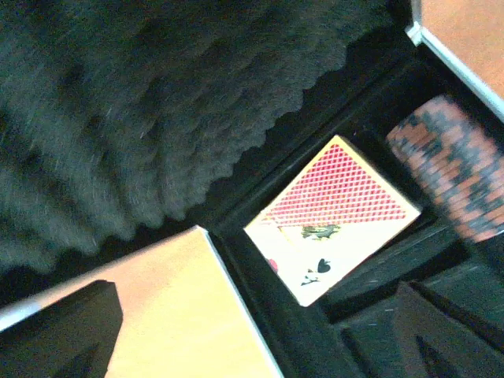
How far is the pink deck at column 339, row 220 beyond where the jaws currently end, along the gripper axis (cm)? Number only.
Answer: 8.6
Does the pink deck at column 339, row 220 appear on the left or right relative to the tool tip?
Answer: right
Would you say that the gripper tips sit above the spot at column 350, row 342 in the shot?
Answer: yes
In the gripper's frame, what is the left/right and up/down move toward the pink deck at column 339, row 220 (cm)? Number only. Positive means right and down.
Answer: [4.9, 2.5]
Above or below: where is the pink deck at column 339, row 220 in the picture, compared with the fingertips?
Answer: above
